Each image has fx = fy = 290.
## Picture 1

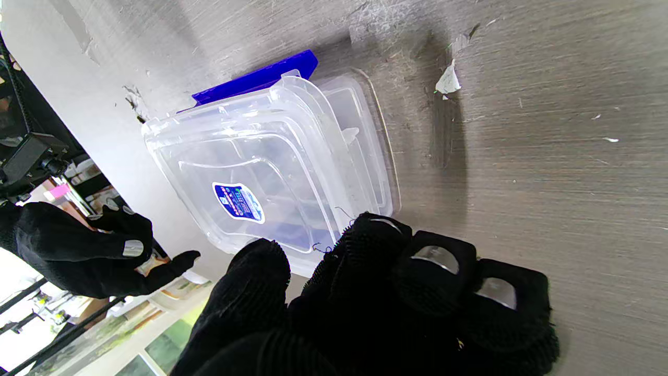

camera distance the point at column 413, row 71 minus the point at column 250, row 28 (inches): -2
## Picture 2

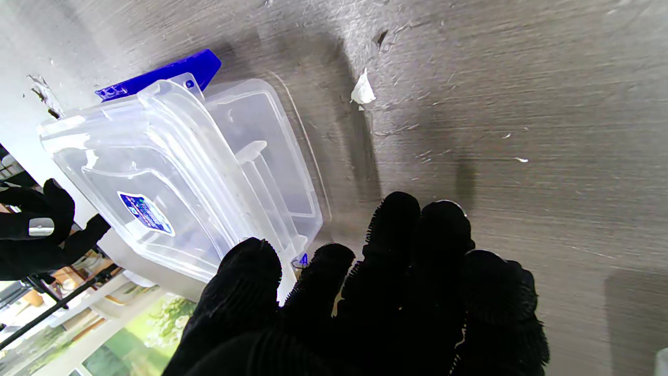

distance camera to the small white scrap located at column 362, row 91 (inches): 6
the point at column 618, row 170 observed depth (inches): 4
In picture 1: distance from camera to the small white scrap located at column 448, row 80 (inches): 6
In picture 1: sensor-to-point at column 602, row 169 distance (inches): 5
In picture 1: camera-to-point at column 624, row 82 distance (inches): 4
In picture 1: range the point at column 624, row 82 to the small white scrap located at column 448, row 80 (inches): 3
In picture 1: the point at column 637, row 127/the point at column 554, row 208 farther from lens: point at column 554, row 208
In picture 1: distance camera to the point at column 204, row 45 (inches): 10
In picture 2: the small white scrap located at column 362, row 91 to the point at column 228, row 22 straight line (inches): 3
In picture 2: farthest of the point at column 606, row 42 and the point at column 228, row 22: point at column 228, row 22
